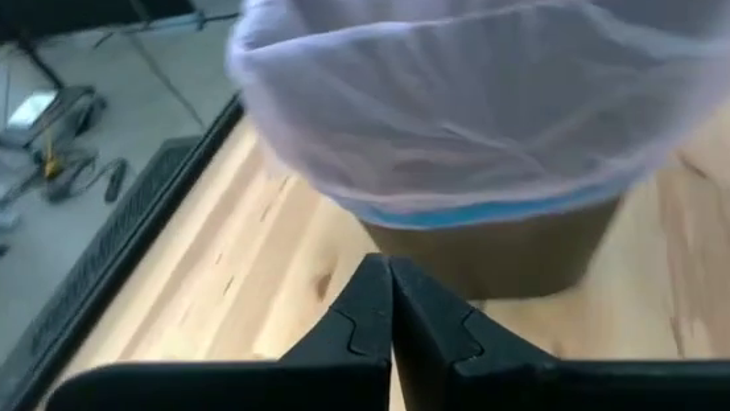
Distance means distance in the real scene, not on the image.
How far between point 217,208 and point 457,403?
47.1 cm

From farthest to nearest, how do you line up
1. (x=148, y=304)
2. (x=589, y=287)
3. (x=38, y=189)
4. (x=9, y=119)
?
(x=9, y=119) > (x=38, y=189) > (x=148, y=304) > (x=589, y=287)

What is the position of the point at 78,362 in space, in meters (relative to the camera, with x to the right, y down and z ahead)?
(-0.270, 0.148, 0.394)

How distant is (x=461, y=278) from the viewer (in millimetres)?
304

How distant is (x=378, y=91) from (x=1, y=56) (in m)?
3.91

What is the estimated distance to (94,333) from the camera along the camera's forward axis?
0.41 meters

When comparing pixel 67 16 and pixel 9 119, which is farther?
pixel 67 16

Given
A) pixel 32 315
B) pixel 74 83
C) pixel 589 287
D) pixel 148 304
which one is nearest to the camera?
pixel 589 287

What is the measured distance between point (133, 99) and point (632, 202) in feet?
10.06

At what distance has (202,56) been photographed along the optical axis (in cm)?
294.7

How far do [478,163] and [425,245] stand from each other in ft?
0.35

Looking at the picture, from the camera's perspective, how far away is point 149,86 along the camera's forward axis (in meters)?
2.85

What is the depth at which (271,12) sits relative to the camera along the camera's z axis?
0.629 ft

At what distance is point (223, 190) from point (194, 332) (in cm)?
18.4

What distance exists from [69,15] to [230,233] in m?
4.13

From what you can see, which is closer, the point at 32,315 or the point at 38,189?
the point at 32,315

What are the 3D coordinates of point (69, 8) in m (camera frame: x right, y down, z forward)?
(-2.439, -1.623, 3.403)

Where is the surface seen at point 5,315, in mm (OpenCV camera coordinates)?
(-1465, 447, 1691)

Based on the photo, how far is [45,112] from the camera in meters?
2.64

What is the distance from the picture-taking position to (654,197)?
1.168ft

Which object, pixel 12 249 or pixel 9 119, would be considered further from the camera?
pixel 9 119

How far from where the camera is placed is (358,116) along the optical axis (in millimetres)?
170

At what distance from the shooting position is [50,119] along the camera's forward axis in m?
2.61
